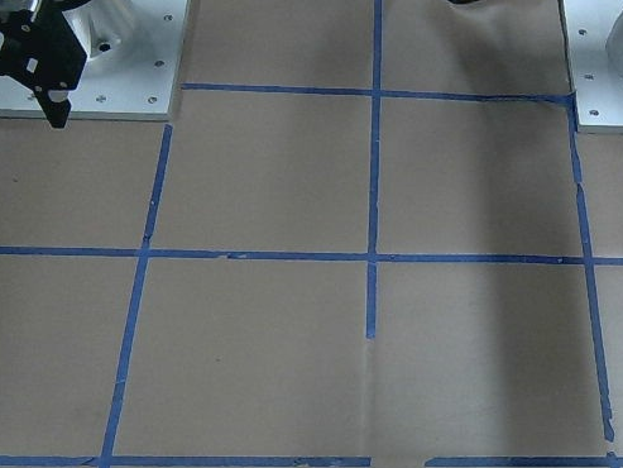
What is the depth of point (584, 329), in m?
0.94
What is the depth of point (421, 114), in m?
1.08
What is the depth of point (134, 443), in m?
0.85
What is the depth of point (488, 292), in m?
0.96
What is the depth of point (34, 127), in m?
1.04
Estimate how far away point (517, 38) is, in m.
1.15
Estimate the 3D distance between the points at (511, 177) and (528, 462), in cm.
35.5
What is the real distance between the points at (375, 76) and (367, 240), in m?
0.25
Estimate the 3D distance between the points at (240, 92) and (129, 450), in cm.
47.7
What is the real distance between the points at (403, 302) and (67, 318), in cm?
34.9
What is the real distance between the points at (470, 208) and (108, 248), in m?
0.40
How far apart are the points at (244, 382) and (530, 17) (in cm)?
62.9
